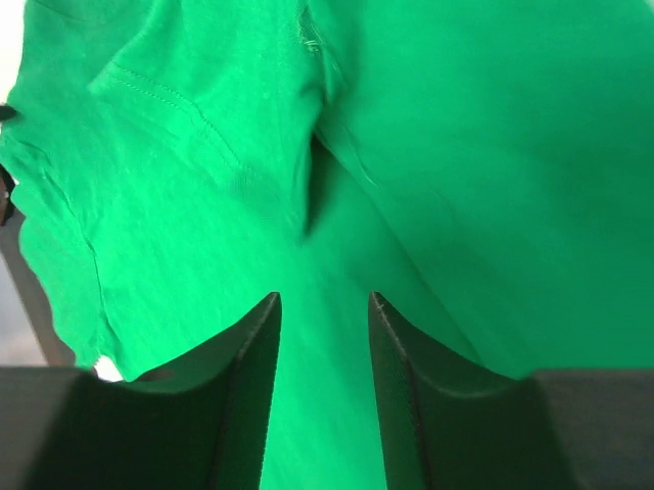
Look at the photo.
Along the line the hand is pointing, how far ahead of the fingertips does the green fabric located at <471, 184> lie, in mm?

19mm

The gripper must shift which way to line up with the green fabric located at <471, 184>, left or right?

right

